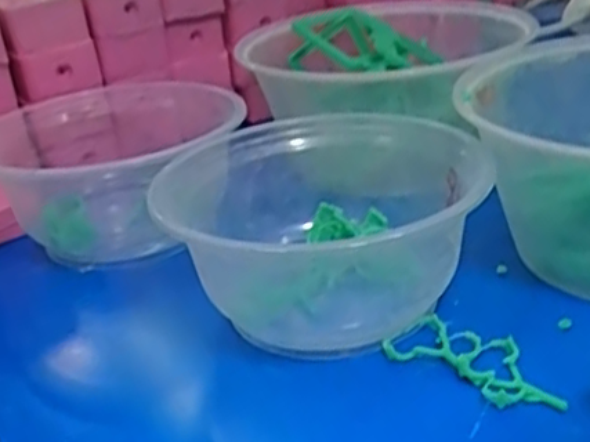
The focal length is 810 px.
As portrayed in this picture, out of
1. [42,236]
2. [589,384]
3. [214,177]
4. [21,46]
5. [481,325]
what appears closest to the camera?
[589,384]

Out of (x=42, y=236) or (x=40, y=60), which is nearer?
(x=42, y=236)

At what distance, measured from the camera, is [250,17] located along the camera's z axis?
1.769ft

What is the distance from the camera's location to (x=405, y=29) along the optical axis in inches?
20.10

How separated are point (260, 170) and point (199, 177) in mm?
35

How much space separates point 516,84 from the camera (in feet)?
1.268

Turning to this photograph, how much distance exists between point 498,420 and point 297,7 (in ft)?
1.241

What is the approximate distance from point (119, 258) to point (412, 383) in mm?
173

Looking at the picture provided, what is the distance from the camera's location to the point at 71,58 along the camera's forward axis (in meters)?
0.476

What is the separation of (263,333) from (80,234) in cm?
13.2

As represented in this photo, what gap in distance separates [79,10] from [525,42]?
0.256 m

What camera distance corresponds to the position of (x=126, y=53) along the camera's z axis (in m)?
0.515

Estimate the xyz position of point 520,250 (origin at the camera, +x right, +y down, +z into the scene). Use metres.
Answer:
(0.101, 0.013, 0.359)

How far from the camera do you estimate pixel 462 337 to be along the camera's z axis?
302 mm

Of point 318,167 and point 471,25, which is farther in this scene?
point 471,25

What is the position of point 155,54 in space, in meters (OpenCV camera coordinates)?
(-0.091, -0.108, 0.530)

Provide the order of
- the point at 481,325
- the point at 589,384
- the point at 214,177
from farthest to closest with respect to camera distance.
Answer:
the point at 214,177
the point at 481,325
the point at 589,384

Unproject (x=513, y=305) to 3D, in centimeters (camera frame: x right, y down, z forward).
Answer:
(9.1, 3.5, 33.1)

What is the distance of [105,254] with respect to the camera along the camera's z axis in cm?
39.3

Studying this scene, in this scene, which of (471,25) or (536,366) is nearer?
(536,366)

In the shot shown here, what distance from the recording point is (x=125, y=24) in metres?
0.496

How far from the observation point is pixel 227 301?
0.327 metres

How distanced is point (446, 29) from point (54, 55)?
0.233 m
